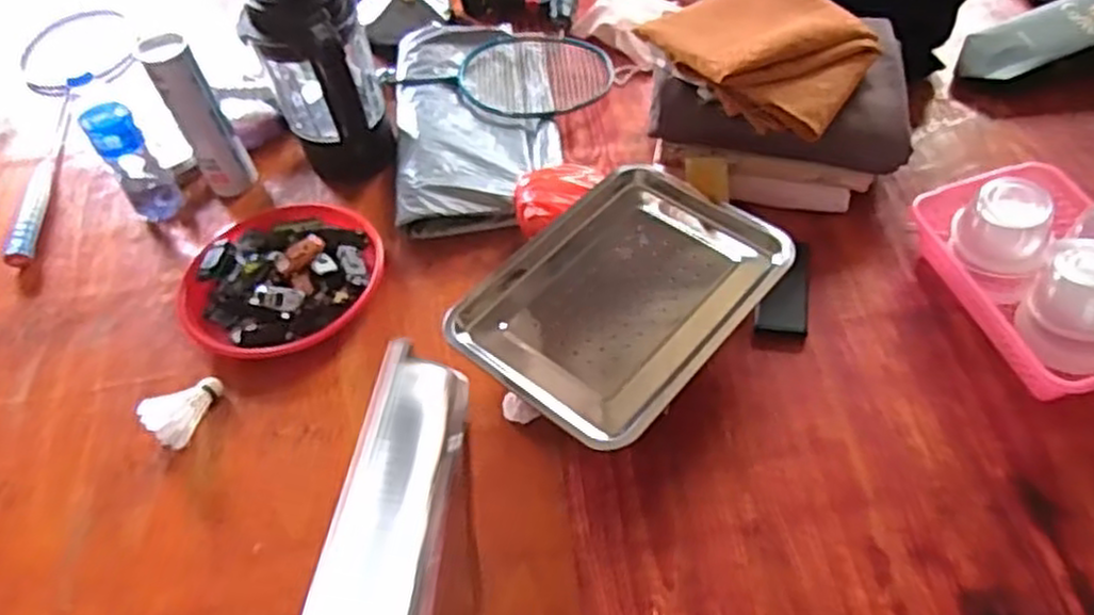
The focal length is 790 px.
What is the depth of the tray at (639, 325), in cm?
89.8
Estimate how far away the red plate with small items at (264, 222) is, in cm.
101.7
